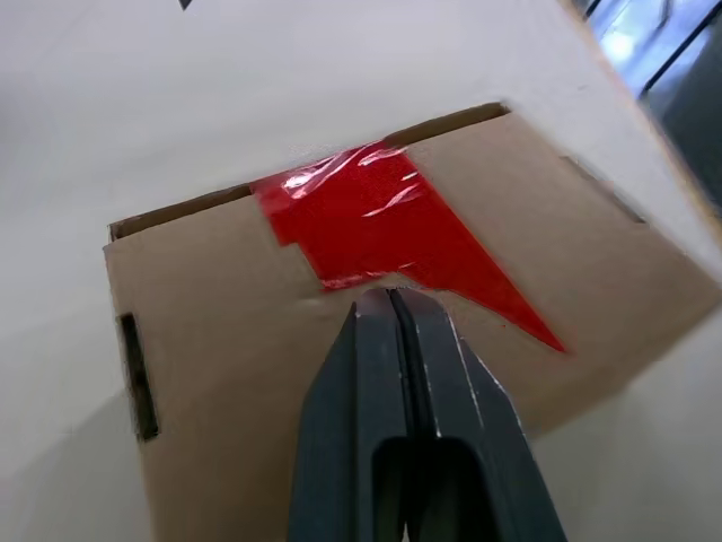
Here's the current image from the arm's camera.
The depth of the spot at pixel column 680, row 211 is 8.5 inches.
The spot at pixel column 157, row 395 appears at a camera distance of 3.8 inches.
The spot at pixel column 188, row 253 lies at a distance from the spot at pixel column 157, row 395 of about 1.5 inches.
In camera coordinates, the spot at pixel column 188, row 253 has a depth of 4.7 inches.
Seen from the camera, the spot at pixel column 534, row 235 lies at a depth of 5.0 inches.
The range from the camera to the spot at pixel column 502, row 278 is 4.6 inches.
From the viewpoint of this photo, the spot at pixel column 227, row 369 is 3.9 inches away.
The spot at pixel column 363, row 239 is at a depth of 4.8 inches.
